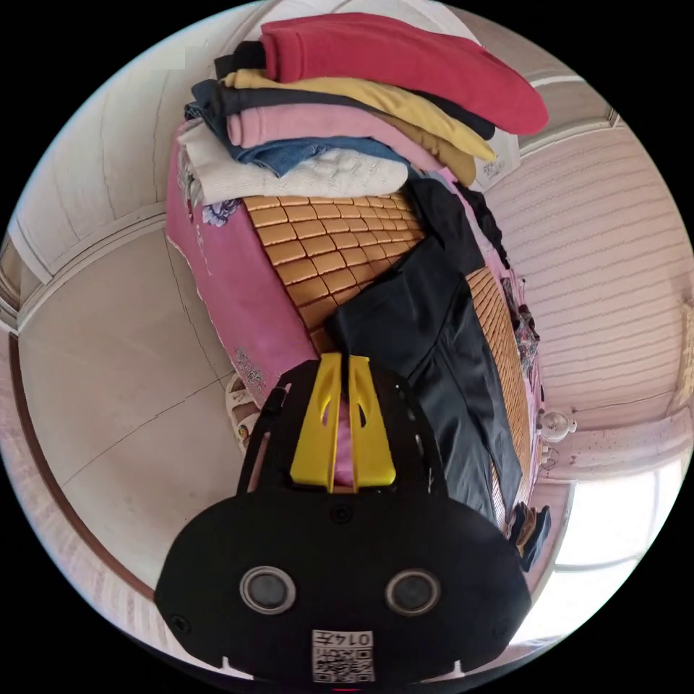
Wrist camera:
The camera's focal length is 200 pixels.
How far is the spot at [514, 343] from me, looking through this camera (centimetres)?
80.5 cm
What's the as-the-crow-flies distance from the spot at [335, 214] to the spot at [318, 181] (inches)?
2.2 in
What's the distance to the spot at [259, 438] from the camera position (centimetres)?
7.0 cm
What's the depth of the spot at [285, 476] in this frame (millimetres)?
60 mm
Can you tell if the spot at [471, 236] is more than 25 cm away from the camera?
yes
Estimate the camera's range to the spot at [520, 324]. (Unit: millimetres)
782 mm
